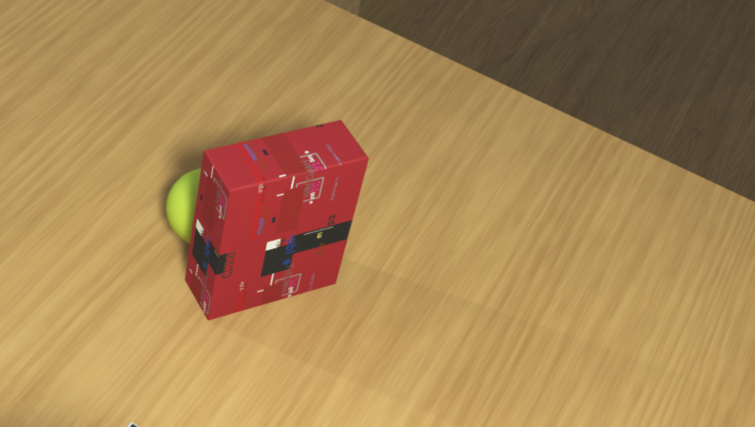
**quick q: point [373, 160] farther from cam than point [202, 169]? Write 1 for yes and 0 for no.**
1

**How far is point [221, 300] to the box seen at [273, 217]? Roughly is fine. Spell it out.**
Five centimetres.

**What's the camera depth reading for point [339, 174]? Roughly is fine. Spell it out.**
Sixty-two centimetres.

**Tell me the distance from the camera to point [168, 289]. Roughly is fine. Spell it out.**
Sixty-six centimetres.

